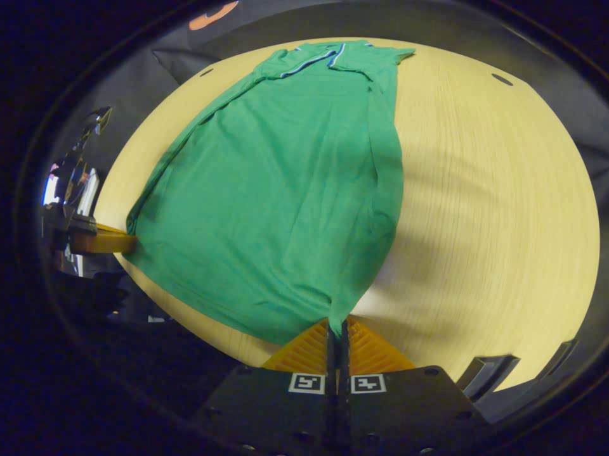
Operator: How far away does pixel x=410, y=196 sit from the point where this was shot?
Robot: ~136 mm
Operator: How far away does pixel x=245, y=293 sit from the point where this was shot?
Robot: ~150 mm
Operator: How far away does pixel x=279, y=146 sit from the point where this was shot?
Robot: ~176 mm
